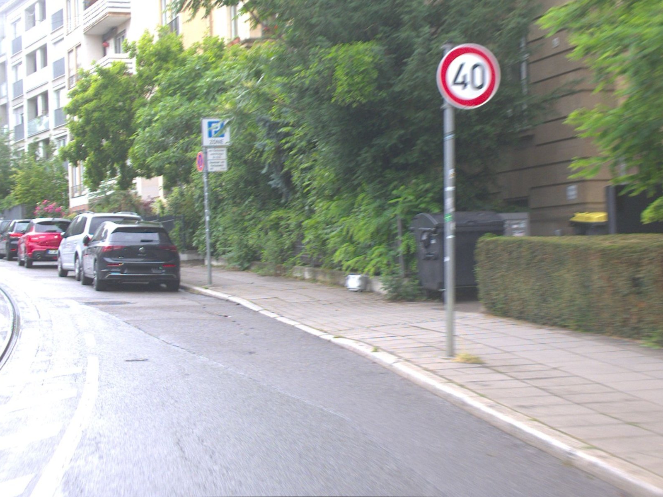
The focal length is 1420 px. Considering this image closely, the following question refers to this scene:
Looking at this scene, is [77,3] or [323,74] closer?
[323,74]

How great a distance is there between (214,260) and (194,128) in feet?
14.1

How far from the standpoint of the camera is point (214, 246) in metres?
39.0

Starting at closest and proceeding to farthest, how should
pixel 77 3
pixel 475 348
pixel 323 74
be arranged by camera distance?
pixel 475 348 < pixel 323 74 < pixel 77 3

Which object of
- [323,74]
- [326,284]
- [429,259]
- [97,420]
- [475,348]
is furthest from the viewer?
[326,284]

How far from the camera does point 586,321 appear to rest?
51.1ft

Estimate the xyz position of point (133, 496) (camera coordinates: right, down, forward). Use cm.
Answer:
(-116, 144, 828)

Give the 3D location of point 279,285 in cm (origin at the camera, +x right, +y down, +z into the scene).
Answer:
(-116, 81, 3184)

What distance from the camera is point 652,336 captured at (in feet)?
46.0

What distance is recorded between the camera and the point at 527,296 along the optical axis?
17253 millimetres

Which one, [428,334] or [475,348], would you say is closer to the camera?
[475,348]

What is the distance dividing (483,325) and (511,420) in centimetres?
933

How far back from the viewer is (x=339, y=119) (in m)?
23.9

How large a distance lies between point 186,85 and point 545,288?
23.9 m

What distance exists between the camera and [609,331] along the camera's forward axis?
49.1 ft

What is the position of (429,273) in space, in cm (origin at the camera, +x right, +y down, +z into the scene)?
(160, 41, 2330)

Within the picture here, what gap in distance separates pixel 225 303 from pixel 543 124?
23.8ft

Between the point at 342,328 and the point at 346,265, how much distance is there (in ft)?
14.5

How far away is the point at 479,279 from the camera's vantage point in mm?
22719

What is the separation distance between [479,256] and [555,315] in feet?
20.9

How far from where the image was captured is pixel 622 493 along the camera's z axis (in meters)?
7.66

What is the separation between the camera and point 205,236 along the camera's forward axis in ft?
141

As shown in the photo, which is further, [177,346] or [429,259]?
[429,259]
